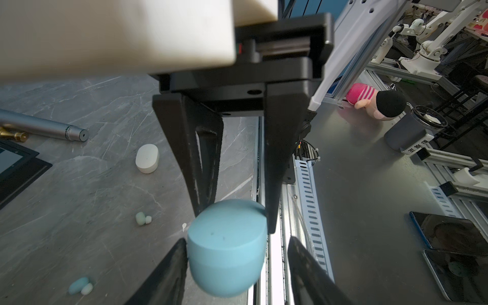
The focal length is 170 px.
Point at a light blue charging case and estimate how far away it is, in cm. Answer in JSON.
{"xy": [227, 232], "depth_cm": 8.2}
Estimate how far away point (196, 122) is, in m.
0.102
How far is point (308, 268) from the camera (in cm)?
7.1
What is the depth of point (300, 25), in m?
0.074
